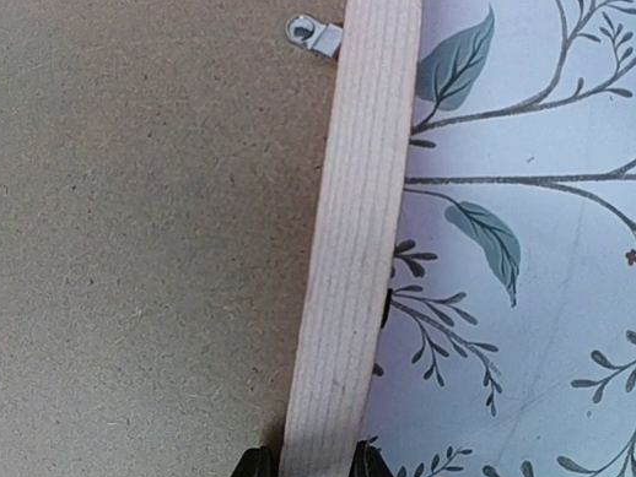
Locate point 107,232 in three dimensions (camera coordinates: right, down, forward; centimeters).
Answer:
(-5.8, -0.2, 10.6)

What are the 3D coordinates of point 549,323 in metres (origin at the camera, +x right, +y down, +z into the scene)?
(0.056, 0.020, 0.090)

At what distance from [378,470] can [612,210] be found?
0.269 feet

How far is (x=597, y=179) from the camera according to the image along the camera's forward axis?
87mm

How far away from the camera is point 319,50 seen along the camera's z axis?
0.315 ft

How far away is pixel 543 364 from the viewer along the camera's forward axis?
90 millimetres

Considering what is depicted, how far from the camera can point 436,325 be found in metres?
0.10

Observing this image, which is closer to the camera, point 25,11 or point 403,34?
point 403,34

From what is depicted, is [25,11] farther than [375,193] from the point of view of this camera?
Yes

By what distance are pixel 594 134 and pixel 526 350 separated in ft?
0.18

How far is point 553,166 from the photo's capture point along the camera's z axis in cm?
9.0

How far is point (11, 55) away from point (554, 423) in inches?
8.12

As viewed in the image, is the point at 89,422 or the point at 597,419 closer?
the point at 597,419

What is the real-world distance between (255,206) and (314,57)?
40mm

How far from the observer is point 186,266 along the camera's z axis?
0.10 metres

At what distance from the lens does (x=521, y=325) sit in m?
0.09

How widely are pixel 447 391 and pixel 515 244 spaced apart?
3.9 cm

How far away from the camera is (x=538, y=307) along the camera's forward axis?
0.297 feet

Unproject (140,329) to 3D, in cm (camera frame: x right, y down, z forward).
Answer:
(-4.8, 2.4, 10.5)

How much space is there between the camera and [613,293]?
0.282 feet

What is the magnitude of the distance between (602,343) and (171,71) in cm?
13.3
